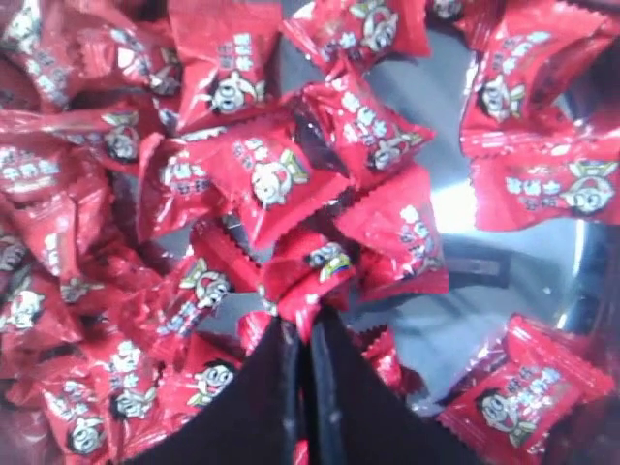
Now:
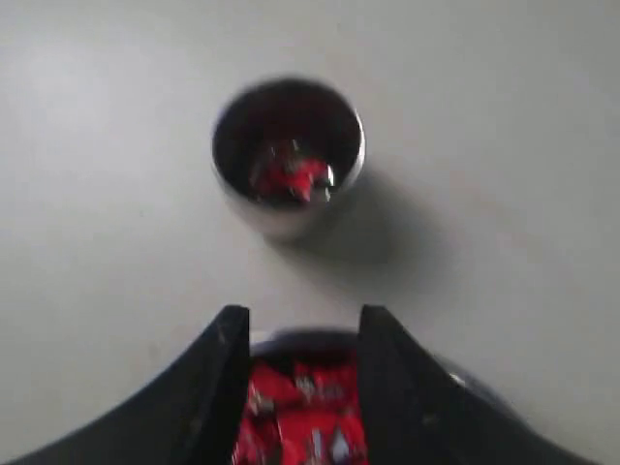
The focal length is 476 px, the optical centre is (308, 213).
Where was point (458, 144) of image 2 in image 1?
out of view
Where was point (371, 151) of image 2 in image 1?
out of view
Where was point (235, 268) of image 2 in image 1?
out of view
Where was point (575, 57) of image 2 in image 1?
out of view
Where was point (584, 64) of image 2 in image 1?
out of view
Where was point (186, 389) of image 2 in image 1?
on the gripper
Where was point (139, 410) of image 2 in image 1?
on the gripper
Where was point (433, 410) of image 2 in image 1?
on the gripper
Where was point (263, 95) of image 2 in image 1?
out of view
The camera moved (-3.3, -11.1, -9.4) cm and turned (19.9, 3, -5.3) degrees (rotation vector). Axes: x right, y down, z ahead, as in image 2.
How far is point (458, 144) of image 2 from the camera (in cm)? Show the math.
Match in image 1: out of view, so can't triangulate
Estimated depth ≈ 27.1 cm
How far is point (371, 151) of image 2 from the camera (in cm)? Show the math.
Match in image 1: out of view, so can't triangulate
Estimated depth ≈ 27.1 cm
